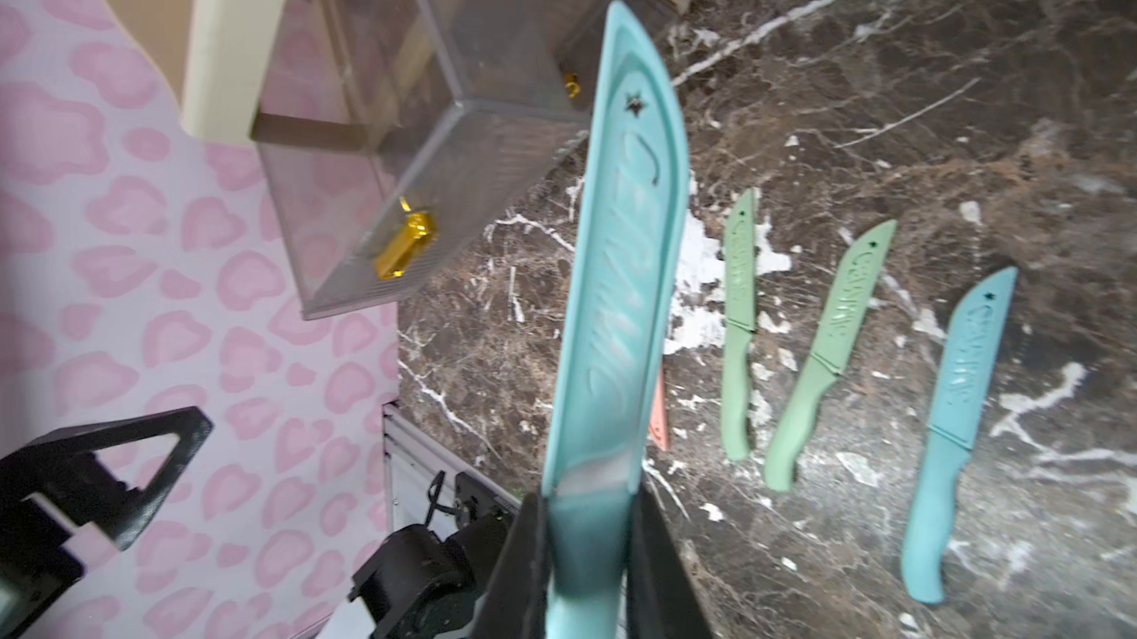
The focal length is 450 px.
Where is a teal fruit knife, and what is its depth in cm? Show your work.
Pixel: (973, 338)
Edge pixels: (914, 599), (988, 277)
Size in pixels = sqrt((988 - 914)^2 + (599 - 277)^2) = 330 px
Actual size ≈ 16.6 cm
Distance = focal length * actual size / size in pixels = 450 * 16.6 / 330 = 22.6 cm
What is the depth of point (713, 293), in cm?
32.0
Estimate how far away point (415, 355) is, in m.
0.627
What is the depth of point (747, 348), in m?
0.302
